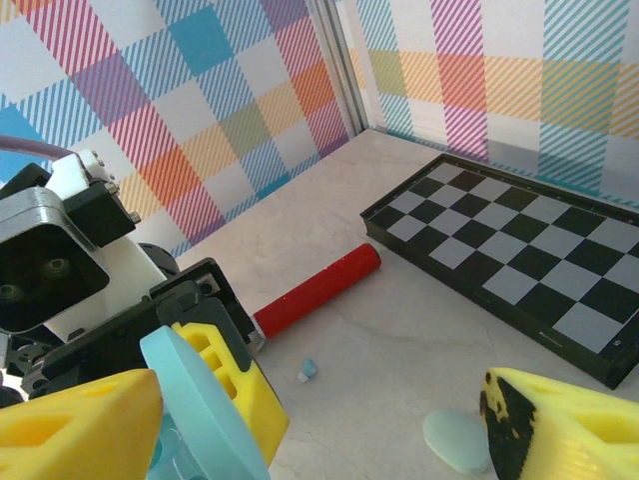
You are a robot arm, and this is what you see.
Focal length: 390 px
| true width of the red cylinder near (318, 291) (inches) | 1.5 |
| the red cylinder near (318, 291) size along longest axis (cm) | 18.3 |
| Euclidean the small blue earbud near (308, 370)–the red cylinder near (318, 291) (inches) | 4.1 |
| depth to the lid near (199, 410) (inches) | 3.7 |
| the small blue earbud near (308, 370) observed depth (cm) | 45.9 |
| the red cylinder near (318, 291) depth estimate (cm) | 52.0 |
